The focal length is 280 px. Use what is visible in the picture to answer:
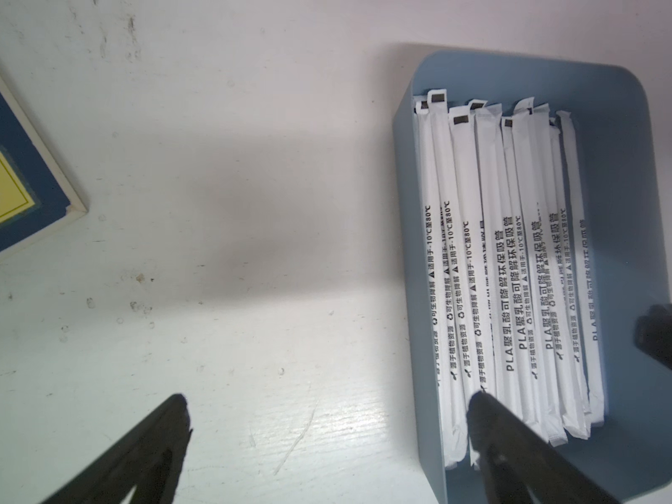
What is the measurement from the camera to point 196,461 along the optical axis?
16.7 centimetres

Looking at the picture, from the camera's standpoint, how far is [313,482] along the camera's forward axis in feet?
0.594

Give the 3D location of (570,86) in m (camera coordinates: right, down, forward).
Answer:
(0.175, -0.116, 0.209)

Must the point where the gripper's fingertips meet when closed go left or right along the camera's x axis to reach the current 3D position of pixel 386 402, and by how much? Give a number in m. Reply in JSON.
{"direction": "right", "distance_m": 0.034}

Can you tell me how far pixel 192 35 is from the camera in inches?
6.93

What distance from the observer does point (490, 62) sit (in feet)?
0.589

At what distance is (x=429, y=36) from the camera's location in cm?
21.2

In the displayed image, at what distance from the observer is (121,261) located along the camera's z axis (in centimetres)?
16.2

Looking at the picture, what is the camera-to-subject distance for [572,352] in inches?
8.62

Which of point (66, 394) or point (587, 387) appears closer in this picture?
point (66, 394)

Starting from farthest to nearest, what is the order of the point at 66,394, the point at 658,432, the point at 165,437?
the point at 658,432
the point at 66,394
the point at 165,437

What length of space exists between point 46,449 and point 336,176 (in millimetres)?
217

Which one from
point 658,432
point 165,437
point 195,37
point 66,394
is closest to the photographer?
point 165,437

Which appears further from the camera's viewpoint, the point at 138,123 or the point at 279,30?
the point at 279,30

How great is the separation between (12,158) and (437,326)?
0.259 meters

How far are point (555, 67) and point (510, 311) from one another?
16.2 centimetres

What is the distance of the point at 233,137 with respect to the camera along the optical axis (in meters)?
0.179

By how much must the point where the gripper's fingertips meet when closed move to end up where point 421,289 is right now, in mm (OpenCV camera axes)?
(52, -28, 78)

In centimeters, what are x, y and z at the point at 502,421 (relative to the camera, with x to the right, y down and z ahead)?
(4.9, 4.6, 8.3)

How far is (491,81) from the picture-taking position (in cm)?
19.5

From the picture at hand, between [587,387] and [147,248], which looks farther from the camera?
[587,387]

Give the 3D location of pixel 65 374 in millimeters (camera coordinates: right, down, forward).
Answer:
(-148, 63, 154)

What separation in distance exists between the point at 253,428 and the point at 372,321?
3.82 inches

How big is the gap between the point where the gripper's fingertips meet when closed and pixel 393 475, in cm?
13.9

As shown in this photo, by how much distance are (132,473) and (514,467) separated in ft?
0.317

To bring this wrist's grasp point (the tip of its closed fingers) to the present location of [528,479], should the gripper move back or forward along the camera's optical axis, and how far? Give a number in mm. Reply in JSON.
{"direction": "back", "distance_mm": 24}

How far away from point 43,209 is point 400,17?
25.3 centimetres
